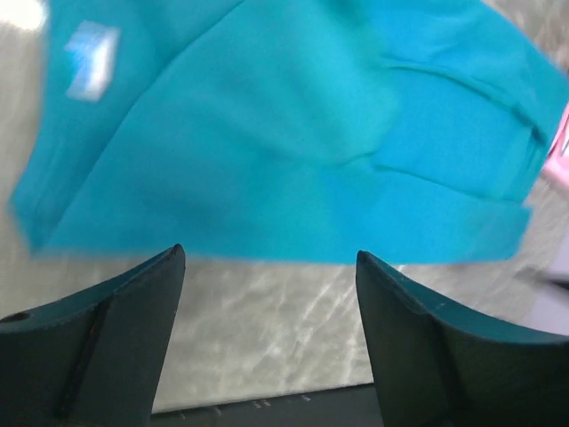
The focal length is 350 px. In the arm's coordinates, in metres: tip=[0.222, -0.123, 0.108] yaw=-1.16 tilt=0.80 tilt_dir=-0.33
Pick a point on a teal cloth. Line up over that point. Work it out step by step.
Teal cloth: at (321, 131)
Spot straight below the gripper: (190, 203)
Error right in the image ~ 0.101 m
Error up in the image ~ 0.042 m
Image right, in the arm's axes = (cos(yaw), sin(yaw)) = (cos(-1.16), sin(-1.16)) = (0.399, -0.917)
Image up, in the arm's axes = (-sin(yaw), cos(yaw)) = (0.917, 0.399)
Move = error right * image right + error up * image up = 0.101 * (0.399, -0.917) + 0.042 * (0.917, 0.399) = (0.079, -0.076) m
Goal = tip + move = (0.222, -0.123) + (0.079, -0.076) = (0.301, -0.199) m
Distance to move = sqrt(0.079**2 + (-0.076)**2) = 0.110 m
Already lined up (within 0.02 m)? 0.110 >= 0.02, so no
